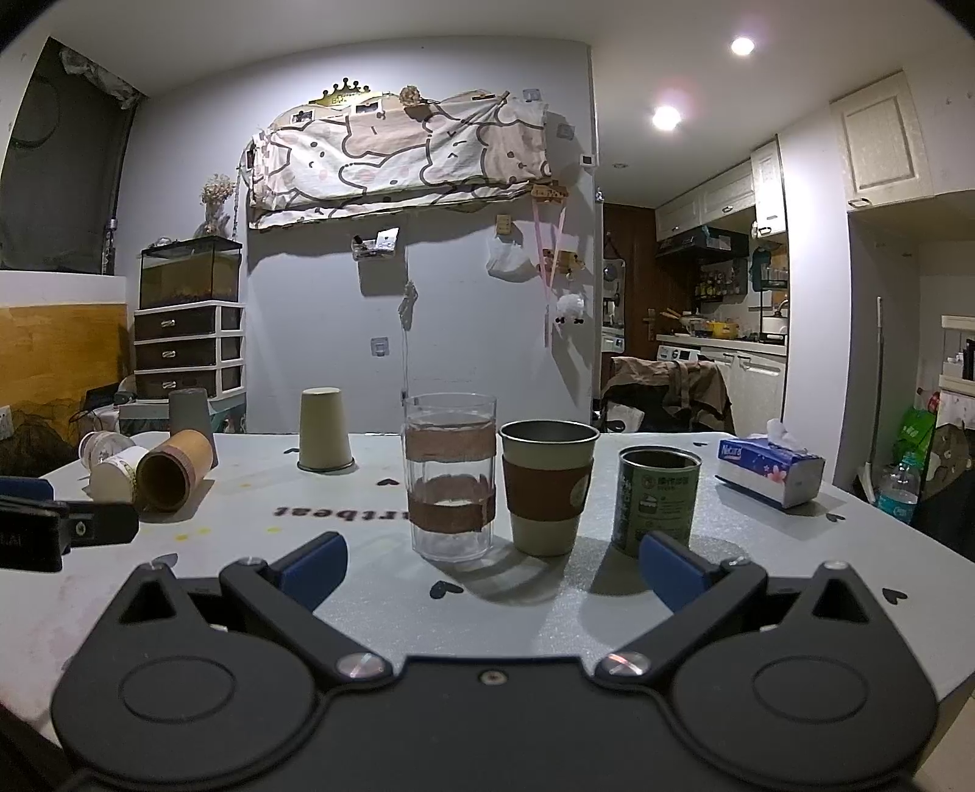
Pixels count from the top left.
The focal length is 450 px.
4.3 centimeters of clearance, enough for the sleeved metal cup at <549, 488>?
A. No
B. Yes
A
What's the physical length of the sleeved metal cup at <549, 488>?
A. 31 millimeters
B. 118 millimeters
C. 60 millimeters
B
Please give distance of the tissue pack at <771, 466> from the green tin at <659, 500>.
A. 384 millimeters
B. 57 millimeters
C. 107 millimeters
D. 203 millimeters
D
